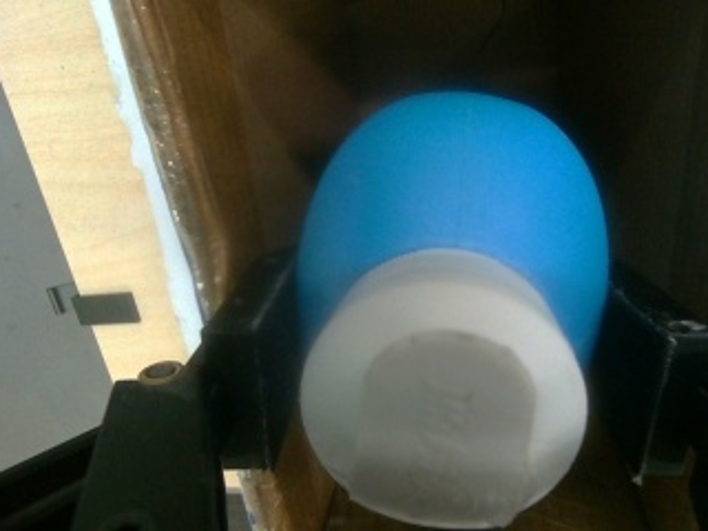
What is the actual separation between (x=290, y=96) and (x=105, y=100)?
192mm

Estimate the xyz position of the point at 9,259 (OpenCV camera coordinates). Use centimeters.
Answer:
(-77.6, -1.3, 113.6)

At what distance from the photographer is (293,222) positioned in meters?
0.12

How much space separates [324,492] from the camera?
136 mm

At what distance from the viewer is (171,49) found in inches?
3.06

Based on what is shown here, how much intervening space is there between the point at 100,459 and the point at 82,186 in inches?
11.15

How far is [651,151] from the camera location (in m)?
0.11

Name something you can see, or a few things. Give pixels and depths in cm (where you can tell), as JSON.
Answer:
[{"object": "blue bottle", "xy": [461, 211], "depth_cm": 7.2}, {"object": "white cap", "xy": [445, 388]}]

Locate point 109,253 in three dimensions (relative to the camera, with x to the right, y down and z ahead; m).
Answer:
(-0.153, -0.008, 0.313)

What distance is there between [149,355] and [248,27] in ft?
0.92

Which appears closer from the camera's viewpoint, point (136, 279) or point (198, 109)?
point (198, 109)

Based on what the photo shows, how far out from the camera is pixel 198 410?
0.07 metres

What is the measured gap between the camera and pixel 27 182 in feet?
3.46

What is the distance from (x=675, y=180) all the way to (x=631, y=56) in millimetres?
46

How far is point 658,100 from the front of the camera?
0.353 ft

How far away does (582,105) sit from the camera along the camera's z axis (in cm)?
17.5

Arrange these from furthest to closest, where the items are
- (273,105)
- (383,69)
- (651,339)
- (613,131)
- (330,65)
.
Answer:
(383,69) → (330,65) → (613,131) → (273,105) → (651,339)

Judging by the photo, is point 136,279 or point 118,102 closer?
point 118,102
